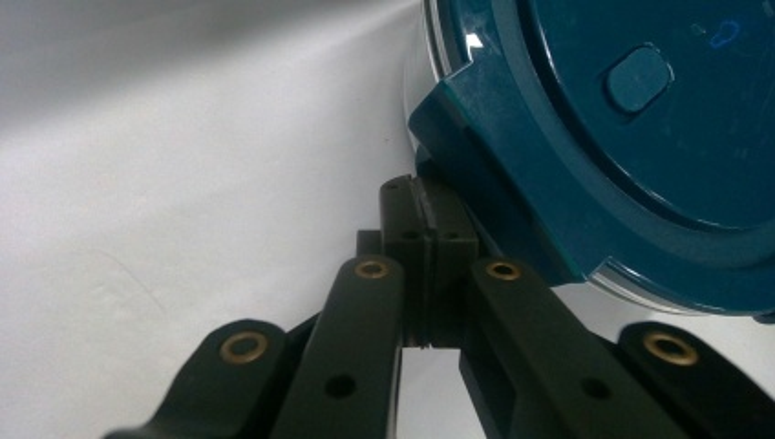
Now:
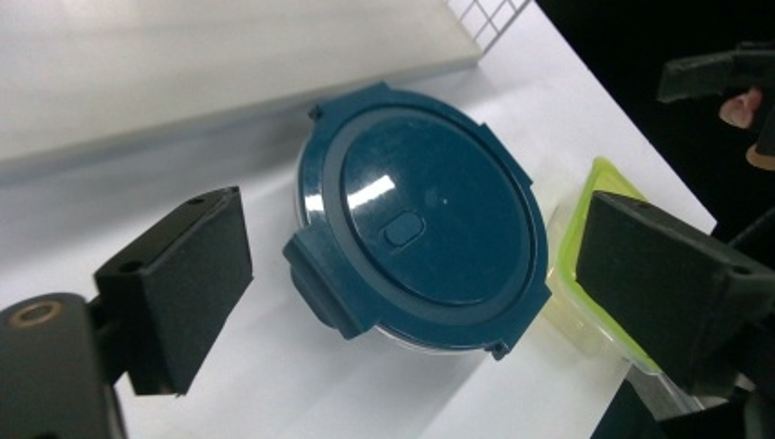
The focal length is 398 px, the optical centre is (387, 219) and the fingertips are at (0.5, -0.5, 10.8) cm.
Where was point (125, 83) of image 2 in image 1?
out of view
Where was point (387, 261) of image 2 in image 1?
[613, 142]
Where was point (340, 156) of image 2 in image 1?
out of view
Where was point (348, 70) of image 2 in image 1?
out of view
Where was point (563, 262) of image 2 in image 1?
out of view
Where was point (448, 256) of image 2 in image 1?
[711, 139]
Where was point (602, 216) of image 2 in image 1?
out of view
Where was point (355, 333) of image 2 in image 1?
[565, 279]
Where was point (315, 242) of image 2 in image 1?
[482, 98]
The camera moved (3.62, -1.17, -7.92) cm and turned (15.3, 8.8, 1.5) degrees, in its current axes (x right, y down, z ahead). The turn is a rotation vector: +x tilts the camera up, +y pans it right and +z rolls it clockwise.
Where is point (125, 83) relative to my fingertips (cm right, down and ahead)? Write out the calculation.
In image 1: out of view, so can't triangulate
Depth ≈ 21.5 cm
Right of the camera ≈ -14.3 cm
Down from the camera ≈ -7.5 cm
From the fingertips = (right, down, depth) - fingertips = (-14.3, -7.5, 21.5) - (0.5, -0.5, 10.8) = (-14.8, -7.0, 10.7) cm
If I closed now, would that point be between the fingertips? no
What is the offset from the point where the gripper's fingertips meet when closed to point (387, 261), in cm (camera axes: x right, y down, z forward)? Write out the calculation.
In image 1: (613, 142)
Lens distortion: small
Corrected for the turn = (613, 142) rotated by (-15.3, -8.8, -1.5) degrees = (534, 246)
Disparity in x = 534 - 387 = 147 px
Pixels from centre = 534 - 387 = 147 px
Depth = (focal length × move right - pixels from centre × move ahead) / disparity = (398 × 3.62 - 147 × (-7.92)) / 147 = (1440.76 - (-1164.24)) / 147 = 2605 / 147 = 17.7 cm
Right of the camera = (x - centre x) × depth / focal length = (387 - 387) × 17.7 / 398 = 0.0 cm
Down from the camera = (y - centre y) × depth / focal length = (261 - 219) × 17.7 / 398 = 1.9 cm
From the fingertips = (right, down, depth) - fingertips = (0.0, 1.9, 17.7) - (0.5, -0.5, 10.8) = (-0.5, 2.4, 6.9) cm
If I closed now, would that point be between the fingertips? no
